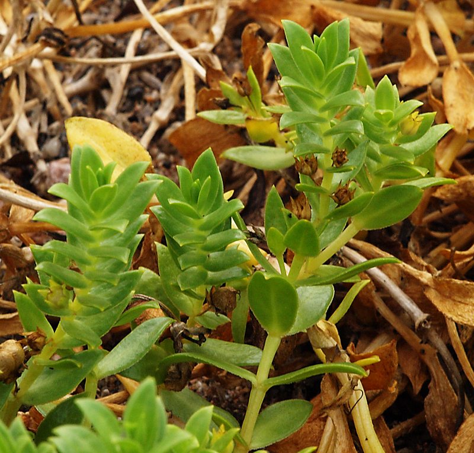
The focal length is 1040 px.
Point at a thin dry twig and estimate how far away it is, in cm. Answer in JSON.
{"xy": [391, 290], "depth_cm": 18.8}
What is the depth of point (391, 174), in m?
0.158
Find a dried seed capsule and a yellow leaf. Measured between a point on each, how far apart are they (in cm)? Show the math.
Dried seed capsule: pixel (223, 299), depth ~ 16.6 cm
Yellow leaf: pixel (106, 142), depth ~ 19.9 cm
Difference across the image ~ 3.6 cm
Depth difference = 19.9 - 16.6 = 3.3 cm
Distance = sqrt(difference across the image**2 + depth difference**2) = sqrt(3.6**2 + 3.3**2) = 4.9 cm
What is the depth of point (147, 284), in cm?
17.0
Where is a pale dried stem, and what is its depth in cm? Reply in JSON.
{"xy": [415, 318], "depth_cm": 18.5}
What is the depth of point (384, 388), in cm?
17.9
